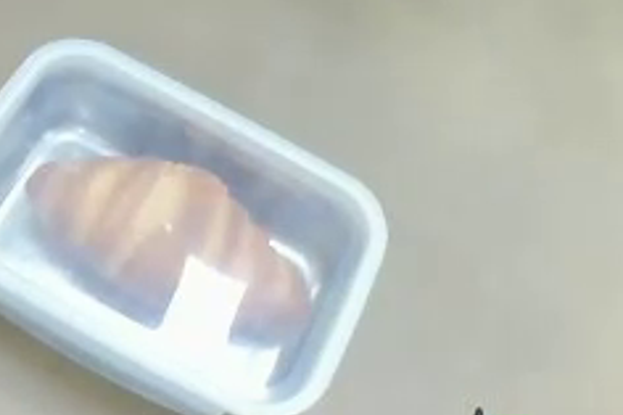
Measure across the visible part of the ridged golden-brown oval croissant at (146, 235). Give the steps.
Actual size ≈ 13.1 cm
Edge pixels: (38, 214), (294, 264)
Size in the image = √((294 - 38)² + (264 - 214)²) = 261 px
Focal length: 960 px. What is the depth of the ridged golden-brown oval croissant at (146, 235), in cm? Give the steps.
Distance from the camera = focal length · actual size / size in the image = 960 · 13.1 / 261 = 48.2 cm
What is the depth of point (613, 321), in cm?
51.9
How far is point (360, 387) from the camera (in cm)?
46.7
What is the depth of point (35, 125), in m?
0.481
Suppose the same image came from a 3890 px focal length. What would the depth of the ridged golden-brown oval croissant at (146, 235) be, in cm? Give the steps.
Distance from the camera = focal length · actual size / size in the image = 3890 · 13.1 / 261 = 195.2 cm
